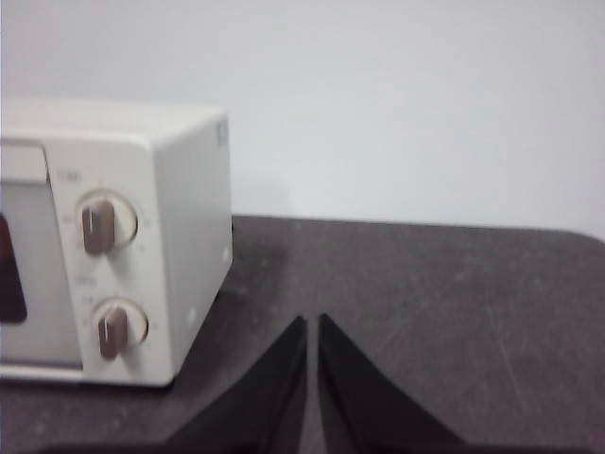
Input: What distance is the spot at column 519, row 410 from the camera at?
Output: Roughly 13.3 inches.
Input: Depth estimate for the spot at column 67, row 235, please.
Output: Roughly 10.5 inches.
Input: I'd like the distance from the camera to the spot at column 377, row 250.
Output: Roughly 24.6 inches.
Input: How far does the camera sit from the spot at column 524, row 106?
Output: Roughly 25.7 inches.
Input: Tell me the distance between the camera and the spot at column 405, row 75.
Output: Roughly 25.1 inches.
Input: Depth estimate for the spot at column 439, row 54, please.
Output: Roughly 24.7 inches.
